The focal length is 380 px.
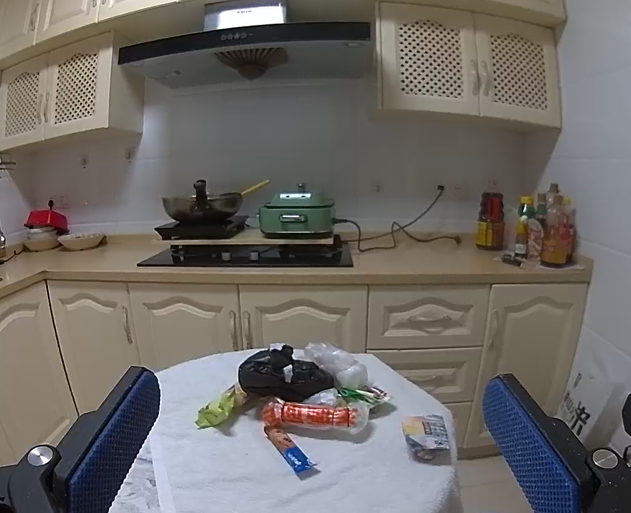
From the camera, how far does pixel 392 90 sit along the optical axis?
4.202ft

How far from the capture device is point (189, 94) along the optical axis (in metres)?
1.62

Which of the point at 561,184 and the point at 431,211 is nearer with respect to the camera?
the point at 561,184

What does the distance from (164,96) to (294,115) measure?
24.04 inches

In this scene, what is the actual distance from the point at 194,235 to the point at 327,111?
77.3cm

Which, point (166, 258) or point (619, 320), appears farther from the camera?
point (166, 258)

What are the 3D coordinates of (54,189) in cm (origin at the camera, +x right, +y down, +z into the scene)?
(-131.8, -34.3, 169.7)

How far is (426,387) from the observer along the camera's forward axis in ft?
4.13

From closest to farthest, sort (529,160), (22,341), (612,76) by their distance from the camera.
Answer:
(612,76), (22,341), (529,160)

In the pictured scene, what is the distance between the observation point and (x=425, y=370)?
1244 millimetres

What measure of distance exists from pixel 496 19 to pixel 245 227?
124.4cm

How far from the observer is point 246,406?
1.950 ft

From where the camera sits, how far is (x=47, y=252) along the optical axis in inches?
61.29

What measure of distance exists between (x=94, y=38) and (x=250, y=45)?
0.75 meters

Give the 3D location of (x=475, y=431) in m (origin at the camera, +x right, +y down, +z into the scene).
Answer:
(0.590, 0.642, 1.294)

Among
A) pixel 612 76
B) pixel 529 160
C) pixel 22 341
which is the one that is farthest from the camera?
pixel 529 160

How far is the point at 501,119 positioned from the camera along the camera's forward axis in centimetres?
128.0

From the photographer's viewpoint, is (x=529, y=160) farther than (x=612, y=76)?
Yes

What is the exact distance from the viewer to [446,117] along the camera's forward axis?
1378 millimetres

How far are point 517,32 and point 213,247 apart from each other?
1.38 m

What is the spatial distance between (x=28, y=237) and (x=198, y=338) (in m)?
1.08

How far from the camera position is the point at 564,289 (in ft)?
3.81

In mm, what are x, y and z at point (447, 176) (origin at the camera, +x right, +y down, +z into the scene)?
(569, -345, 1644)
